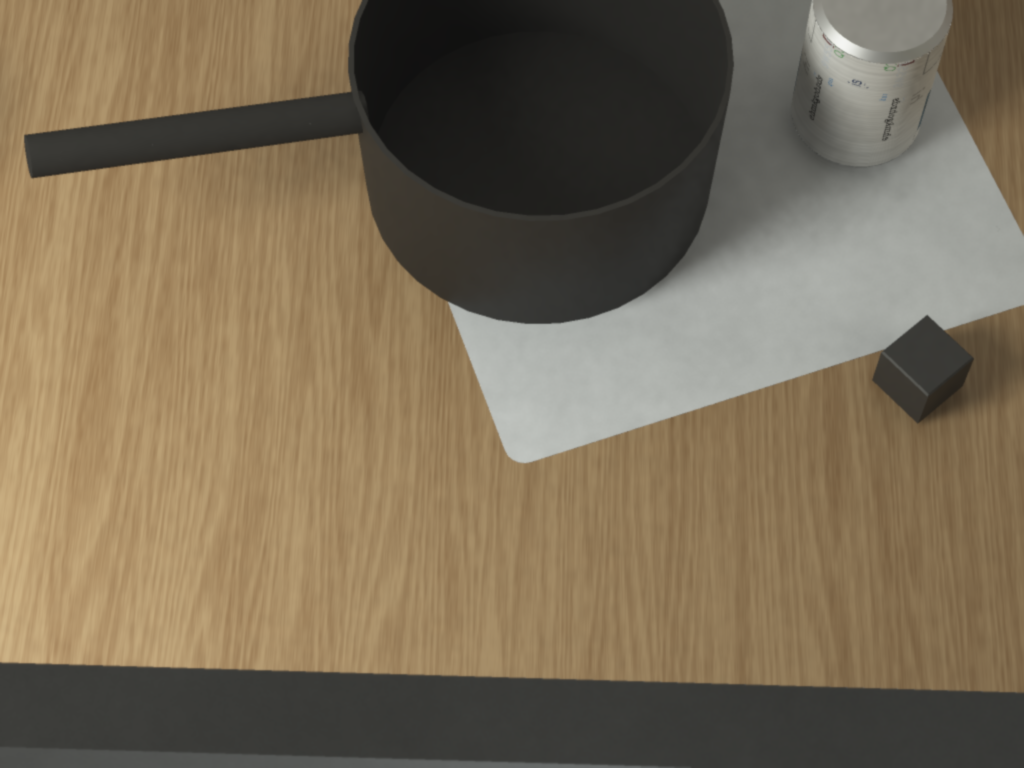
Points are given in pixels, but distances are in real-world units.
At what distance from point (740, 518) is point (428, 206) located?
0.230 metres

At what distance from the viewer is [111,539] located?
1152 millimetres

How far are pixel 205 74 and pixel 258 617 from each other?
0.336 meters

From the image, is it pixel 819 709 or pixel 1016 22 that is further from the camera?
pixel 1016 22

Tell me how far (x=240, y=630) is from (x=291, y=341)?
167 millimetres

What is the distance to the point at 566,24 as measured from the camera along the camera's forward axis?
50.44 inches

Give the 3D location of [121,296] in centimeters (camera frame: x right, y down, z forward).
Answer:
(-21.4, -4.8, 121.6)

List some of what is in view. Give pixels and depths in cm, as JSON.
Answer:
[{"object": "can", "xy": [867, 76], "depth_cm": 117.0}, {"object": "block", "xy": [922, 369], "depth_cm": 115.8}]

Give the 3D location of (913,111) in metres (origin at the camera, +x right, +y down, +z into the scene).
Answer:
(0.219, -0.149, 1.212)

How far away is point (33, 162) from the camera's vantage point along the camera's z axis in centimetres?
108.8

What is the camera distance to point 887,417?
118.4cm

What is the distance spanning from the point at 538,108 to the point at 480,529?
0.853 ft

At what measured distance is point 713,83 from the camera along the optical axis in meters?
1.199

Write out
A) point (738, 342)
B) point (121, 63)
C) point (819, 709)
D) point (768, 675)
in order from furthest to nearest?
point (121, 63)
point (738, 342)
point (768, 675)
point (819, 709)

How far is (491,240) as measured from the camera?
1.129 meters

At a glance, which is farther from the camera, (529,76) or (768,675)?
(529,76)

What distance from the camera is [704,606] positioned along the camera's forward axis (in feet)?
3.726

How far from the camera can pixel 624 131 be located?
4.131ft
